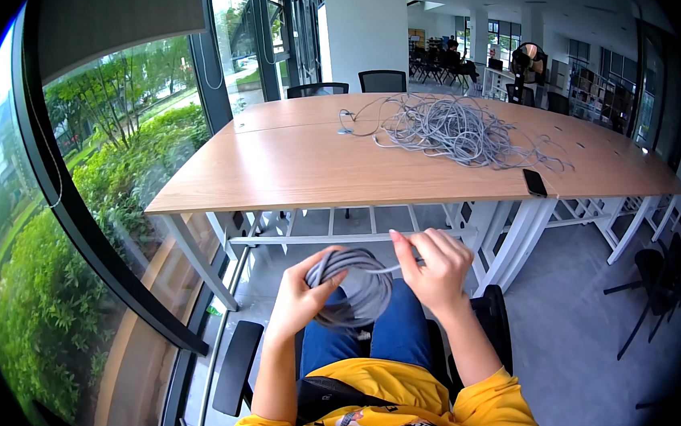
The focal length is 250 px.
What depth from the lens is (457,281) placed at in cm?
24.2

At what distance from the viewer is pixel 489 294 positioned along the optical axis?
1.784 ft

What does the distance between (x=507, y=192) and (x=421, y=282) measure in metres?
0.57

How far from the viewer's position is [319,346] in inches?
21.13

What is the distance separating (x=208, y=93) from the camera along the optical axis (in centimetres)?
120.6

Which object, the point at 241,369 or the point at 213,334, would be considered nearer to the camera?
the point at 241,369

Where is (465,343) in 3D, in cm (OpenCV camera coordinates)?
(16.2, 17.1, 26.1)

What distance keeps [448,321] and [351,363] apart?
0.31 metres

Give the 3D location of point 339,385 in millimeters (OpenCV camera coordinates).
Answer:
(-1, 324, 384)

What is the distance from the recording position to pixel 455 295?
0.25 meters

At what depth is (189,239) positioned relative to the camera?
88.5 cm

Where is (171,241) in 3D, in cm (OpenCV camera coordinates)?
(-107.2, 18.2, 130.1)

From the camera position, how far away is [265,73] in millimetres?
2198

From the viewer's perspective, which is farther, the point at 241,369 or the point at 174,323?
the point at 174,323

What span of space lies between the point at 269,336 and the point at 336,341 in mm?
344

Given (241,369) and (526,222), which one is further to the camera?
(526,222)

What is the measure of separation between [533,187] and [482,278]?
622mm

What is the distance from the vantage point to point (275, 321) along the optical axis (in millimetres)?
265

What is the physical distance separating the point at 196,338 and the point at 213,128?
121.6 cm

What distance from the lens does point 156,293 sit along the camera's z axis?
1.02 metres

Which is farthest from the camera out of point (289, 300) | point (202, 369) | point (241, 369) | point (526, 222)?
point (202, 369)

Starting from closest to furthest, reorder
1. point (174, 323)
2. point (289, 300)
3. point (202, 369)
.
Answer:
point (289, 300), point (174, 323), point (202, 369)

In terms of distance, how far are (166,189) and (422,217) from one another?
1.83 metres
